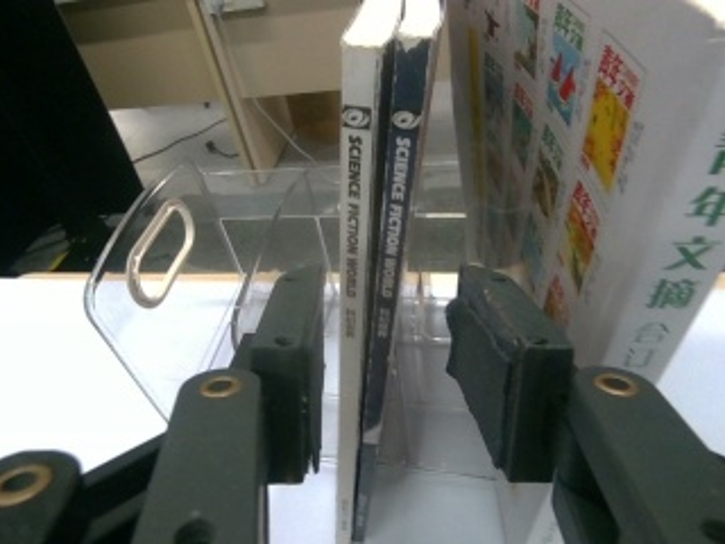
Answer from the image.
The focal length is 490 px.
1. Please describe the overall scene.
Two thin publications, one with a pale spine and one with a dark blue spine, stand upright between the dark jaws of a gripper. A thick, pale book with colourful cover pictures stands to the right, and a clear plastic holder with an oval handle opening is visible behind them. Desk panels and cables on the floor appear in the background.
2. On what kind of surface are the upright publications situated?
A white tabletop.
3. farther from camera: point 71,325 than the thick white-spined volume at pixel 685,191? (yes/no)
Yes
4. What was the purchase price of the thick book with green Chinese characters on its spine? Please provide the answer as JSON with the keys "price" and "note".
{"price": null, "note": "The purchase price cannot be determined from the photo."}
